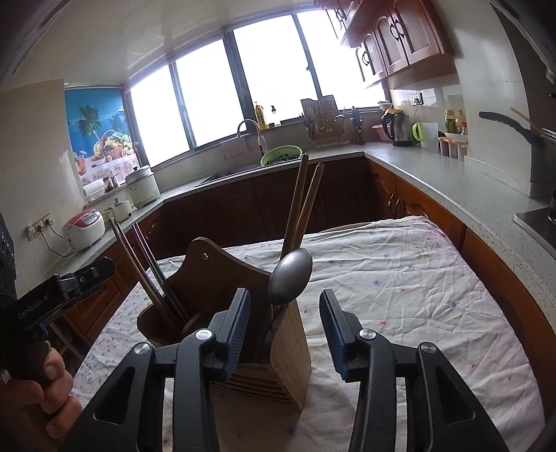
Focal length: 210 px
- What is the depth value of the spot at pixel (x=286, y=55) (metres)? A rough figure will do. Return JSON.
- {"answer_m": 1.42}
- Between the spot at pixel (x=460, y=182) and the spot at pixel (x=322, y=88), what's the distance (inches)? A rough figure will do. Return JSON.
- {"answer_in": 64}
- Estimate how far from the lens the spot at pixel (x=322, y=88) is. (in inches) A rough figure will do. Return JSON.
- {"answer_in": 61}
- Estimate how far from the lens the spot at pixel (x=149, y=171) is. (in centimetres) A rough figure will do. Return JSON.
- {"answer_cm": 148}
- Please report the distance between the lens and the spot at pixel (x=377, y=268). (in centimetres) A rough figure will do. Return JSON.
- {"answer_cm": 34}
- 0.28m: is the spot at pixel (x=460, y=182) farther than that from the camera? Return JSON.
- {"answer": true}
